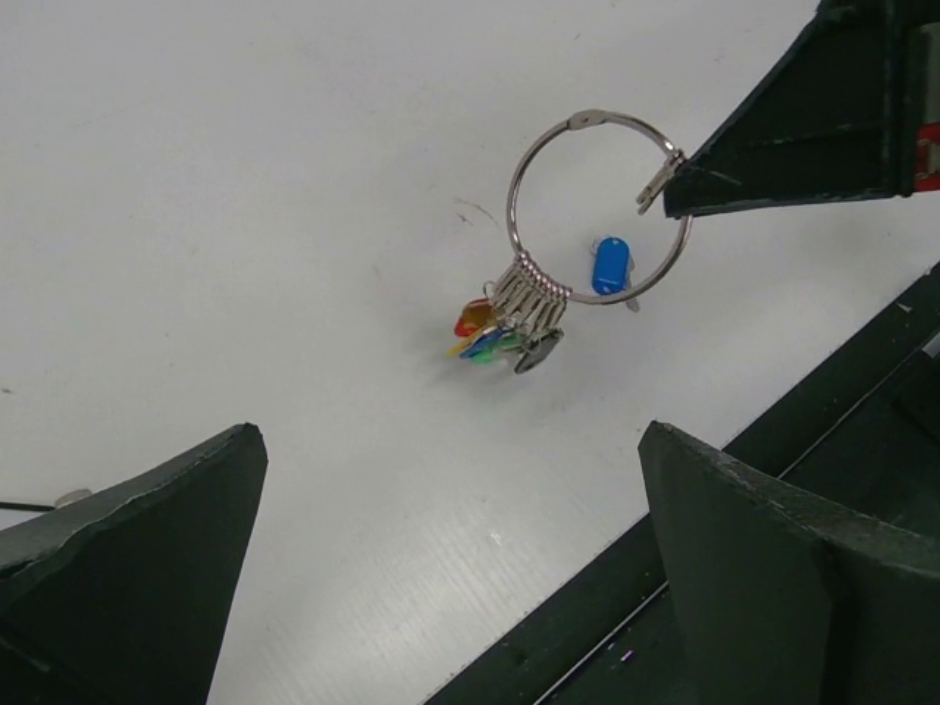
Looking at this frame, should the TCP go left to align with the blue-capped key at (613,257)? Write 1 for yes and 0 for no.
0
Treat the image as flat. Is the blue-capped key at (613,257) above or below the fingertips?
above
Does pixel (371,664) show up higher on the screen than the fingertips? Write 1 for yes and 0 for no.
0
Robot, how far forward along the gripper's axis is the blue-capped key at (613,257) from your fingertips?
10.4 inches
